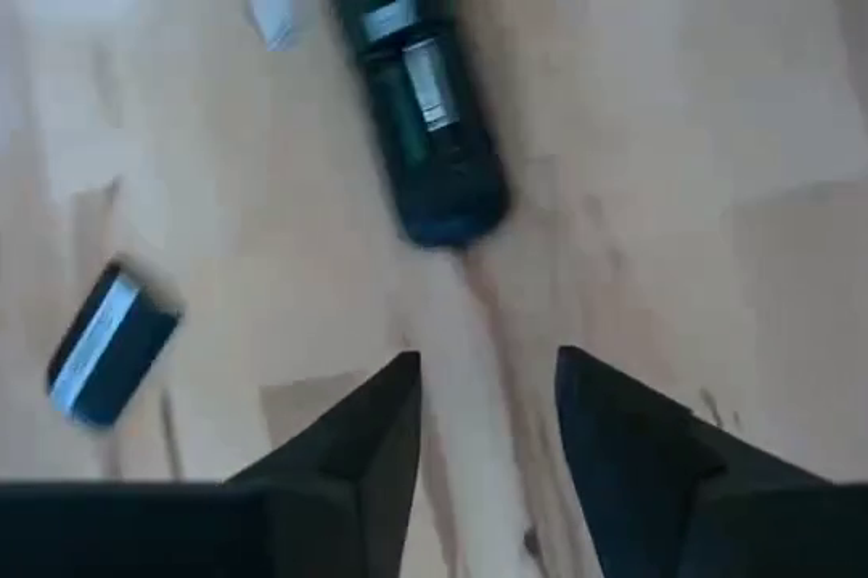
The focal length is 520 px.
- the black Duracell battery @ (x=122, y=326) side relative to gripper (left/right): left
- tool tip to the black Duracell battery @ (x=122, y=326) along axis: 93 millimeters
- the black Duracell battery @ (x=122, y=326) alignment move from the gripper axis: 140 millimeters left, 31 millimeters down
